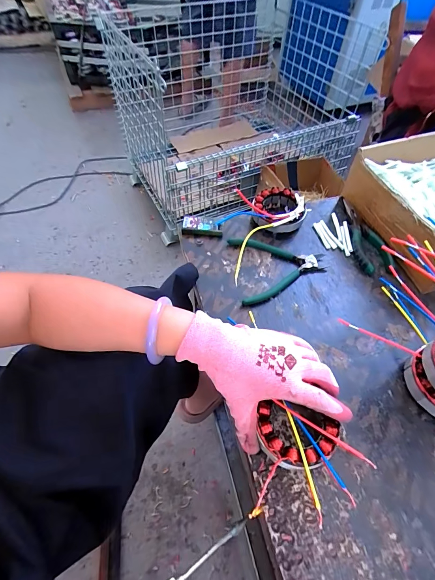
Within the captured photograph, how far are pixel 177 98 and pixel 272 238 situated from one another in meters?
1.238

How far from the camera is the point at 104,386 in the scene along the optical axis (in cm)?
35.4

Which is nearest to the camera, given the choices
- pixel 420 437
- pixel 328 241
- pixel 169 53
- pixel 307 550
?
pixel 307 550

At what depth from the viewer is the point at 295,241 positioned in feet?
1.612

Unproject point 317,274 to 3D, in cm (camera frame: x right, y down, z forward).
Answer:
(14.9, -2.4, 45.9)

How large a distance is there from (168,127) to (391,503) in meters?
1.695

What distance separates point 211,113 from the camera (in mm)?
1552

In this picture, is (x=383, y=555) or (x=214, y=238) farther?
(x=214, y=238)

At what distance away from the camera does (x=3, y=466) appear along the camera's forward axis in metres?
0.321

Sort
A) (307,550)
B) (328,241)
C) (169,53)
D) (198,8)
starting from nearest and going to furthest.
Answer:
(307,550) → (328,241) → (198,8) → (169,53)

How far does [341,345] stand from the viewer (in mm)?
395

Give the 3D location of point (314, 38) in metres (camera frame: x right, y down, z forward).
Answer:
(0.372, -0.964, 1.175)

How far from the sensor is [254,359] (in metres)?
0.286

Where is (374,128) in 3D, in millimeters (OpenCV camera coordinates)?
(505, -520, 988)

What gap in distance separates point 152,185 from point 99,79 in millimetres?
1167

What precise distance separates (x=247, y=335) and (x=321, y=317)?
159 mm

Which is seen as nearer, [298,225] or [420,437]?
[420,437]

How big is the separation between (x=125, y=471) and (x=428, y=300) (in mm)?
471

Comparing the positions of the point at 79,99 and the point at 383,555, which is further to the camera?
the point at 79,99

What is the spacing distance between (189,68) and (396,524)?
1523 millimetres

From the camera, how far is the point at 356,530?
28.8cm

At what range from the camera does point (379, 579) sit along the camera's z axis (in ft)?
0.880

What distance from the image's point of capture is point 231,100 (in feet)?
4.778
